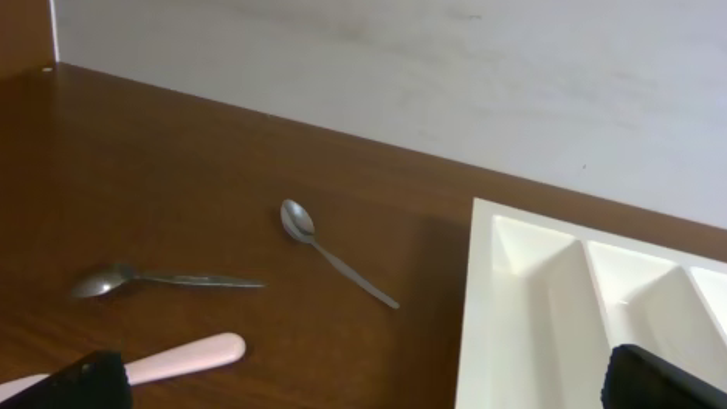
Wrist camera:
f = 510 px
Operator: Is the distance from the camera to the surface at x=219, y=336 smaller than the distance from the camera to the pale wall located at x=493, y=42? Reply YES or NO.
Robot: YES
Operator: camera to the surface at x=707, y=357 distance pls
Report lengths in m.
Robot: I'd say 0.322 metres.
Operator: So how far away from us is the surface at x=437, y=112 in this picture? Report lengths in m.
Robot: I'd say 0.594 metres.
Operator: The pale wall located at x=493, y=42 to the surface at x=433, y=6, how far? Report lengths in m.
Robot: Roughly 0.076 metres.
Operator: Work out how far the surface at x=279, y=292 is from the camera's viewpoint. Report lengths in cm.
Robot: Depth: 36.9 centimetres.
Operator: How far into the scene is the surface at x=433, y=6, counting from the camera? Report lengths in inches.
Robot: 21.4 inches.
